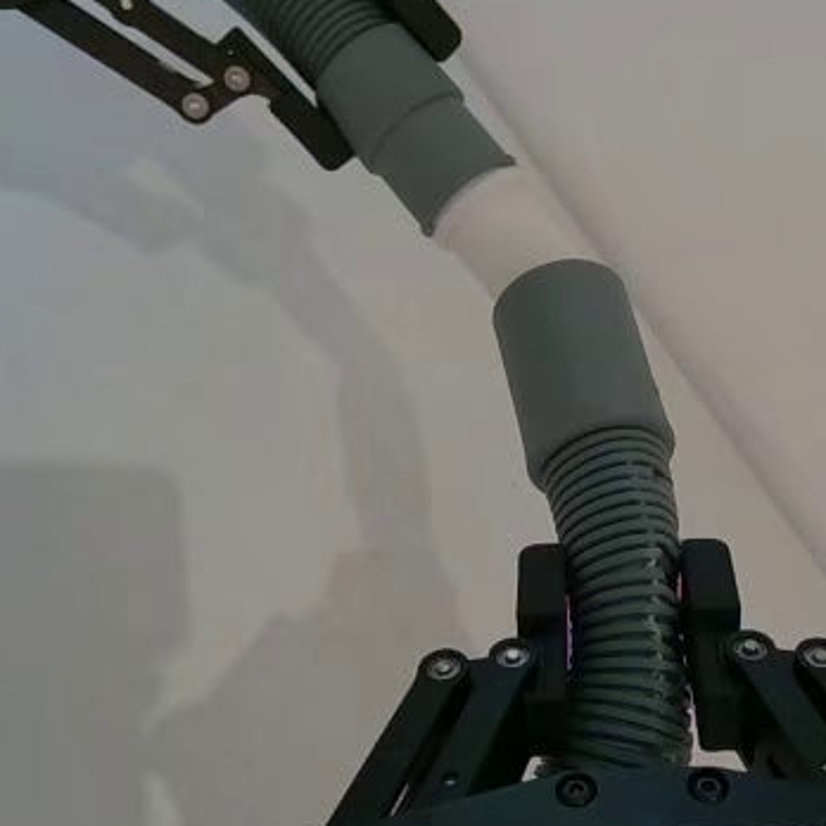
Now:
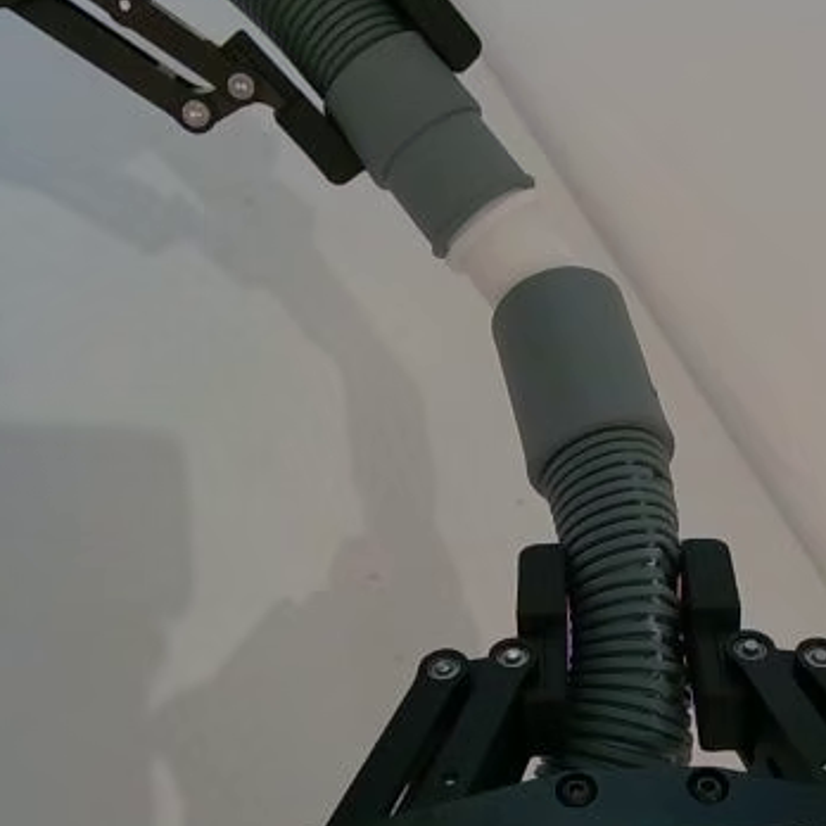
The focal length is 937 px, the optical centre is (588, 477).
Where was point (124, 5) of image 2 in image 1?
[126, 5]
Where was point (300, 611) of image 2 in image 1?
[296, 622]
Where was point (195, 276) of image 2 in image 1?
[196, 288]
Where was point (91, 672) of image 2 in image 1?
[84, 682]
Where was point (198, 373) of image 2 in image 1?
[197, 384]
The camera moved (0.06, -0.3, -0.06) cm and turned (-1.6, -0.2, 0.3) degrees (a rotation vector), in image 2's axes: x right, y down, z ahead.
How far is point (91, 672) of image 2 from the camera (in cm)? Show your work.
Same point in image 1: (84, 682)
Lens distortion: small
With the camera's turn undone = (84, 682) rotated by (1.6, 0.2, -0.3) degrees = (92, 657)
Shift in y = 657 - 672 = -15 px
Pixels from centre = 657 - 477 = 180 px
Depth = (focal length * move down - pixels from centre * move ahead) / shift = (937 * (-0.3) - 180 * (-0.06)) / (-15) = (-281.1 - (-10.8)) / (-15) = -270.3 / (-15) = 18.0 cm
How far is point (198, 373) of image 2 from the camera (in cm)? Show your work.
Same point in image 1: (197, 384)
Lens distortion: small
With the camera's turn undone = (197, 384) rotated by (1.6, 0.2, -0.3) degrees = (199, 360)
Shift in y = 360 - 373 = -13 px
Pixels from centre = 360 - 477 = -117 px
Depth = (focal length * move down - pixels from centre * move ahead) / shift = (937 * (-0.3) - (-117) * (-0.06)) / (-13) = (-281.1 - 7.02) / (-13) = -288.12 / (-13) = 22.2 cm
